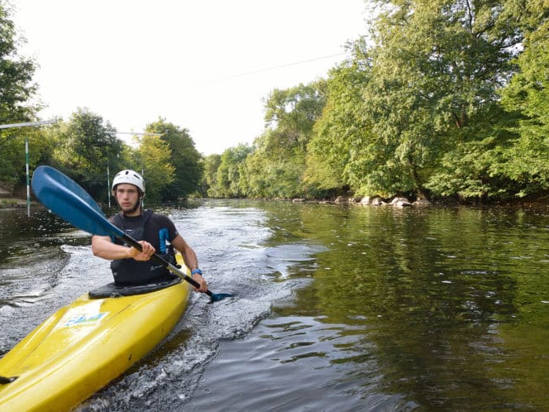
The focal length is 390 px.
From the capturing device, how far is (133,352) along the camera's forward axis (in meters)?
2.70

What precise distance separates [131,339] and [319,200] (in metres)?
37.4

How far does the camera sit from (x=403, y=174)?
25.3 meters

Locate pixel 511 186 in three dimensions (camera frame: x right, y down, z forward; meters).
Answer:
(11.70, -0.97, 21.07)

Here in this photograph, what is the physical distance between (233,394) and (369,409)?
81 cm

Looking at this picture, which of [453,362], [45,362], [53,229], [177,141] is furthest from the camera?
[177,141]

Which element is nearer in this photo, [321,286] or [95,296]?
[95,296]

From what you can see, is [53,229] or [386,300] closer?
[386,300]

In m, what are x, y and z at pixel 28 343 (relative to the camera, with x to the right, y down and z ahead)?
(-1.66, 0.93, 2.50)

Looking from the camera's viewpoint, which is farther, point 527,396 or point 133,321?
point 133,321

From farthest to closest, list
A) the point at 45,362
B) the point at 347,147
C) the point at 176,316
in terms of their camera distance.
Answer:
the point at 347,147 > the point at 176,316 > the point at 45,362

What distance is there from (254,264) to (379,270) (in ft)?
6.80

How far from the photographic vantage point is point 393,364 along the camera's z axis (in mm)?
2871

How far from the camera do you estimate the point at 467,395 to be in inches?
95.4

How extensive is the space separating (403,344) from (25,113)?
28732mm

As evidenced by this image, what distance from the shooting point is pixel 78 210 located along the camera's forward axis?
3.53m

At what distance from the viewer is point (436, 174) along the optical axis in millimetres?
22420

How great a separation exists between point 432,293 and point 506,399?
2.38 metres

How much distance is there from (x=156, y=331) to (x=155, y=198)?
1515 inches

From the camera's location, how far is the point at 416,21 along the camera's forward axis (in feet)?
67.9

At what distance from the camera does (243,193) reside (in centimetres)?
7073

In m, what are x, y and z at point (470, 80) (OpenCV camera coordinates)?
(9.56, -6.19, 20.65)

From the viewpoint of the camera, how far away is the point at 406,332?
11.4 feet
